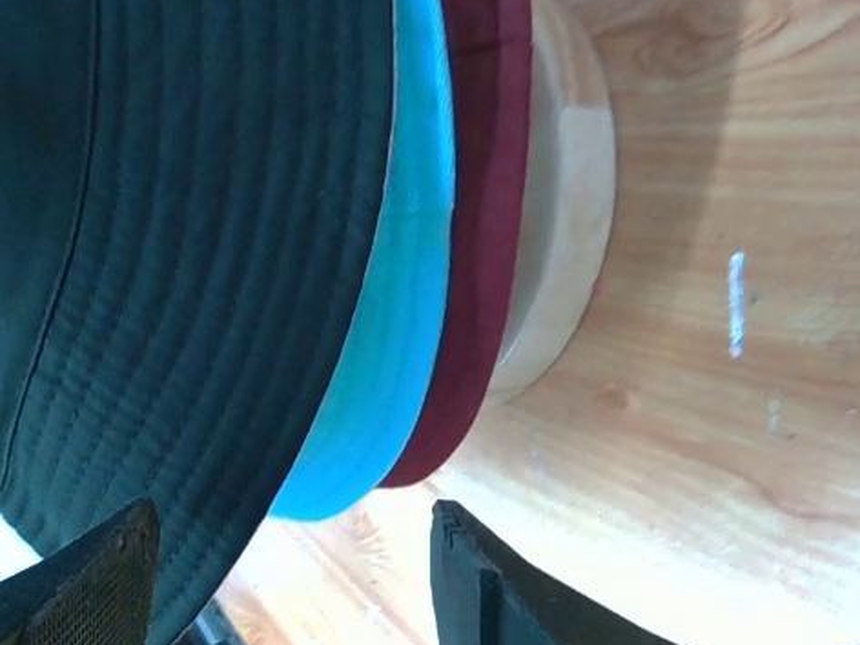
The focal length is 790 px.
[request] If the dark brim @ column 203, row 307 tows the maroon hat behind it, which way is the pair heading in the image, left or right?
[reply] left
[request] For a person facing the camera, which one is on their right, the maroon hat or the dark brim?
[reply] the dark brim
